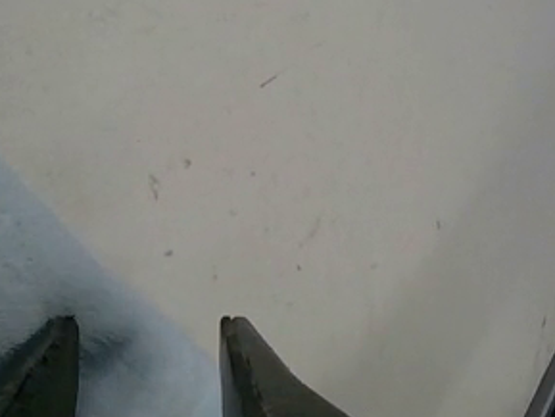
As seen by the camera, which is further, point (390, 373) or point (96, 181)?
point (390, 373)

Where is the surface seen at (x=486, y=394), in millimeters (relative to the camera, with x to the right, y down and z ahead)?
(111, 100, 417)

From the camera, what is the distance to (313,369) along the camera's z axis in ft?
0.916

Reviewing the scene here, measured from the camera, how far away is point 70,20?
0.183 m

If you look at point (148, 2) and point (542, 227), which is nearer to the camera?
point (148, 2)

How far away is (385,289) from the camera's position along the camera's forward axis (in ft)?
1.050

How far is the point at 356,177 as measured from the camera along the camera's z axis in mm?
298

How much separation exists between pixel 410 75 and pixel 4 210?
8.95 inches

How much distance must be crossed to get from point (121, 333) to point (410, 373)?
208 mm

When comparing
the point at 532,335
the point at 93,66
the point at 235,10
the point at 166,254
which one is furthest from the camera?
the point at 532,335

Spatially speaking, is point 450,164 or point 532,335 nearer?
point 450,164

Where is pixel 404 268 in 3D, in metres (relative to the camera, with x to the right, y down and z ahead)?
(0.054, 0.026, 0.334)

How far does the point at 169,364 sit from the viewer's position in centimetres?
16.9

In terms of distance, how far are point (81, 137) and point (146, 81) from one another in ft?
0.093

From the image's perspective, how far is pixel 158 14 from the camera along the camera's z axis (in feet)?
0.683

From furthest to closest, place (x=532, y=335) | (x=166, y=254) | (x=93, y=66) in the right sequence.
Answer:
(x=532, y=335) > (x=166, y=254) > (x=93, y=66)

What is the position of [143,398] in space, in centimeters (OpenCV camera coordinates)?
(-3.0, 4.3, 16.6)

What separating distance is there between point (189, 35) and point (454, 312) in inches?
8.63

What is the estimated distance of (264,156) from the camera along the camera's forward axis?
0.250 metres

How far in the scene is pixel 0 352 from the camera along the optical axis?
0.135 meters

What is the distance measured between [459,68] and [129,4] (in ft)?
0.712

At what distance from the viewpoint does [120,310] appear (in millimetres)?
159

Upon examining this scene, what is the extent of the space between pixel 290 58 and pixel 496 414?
26.2cm
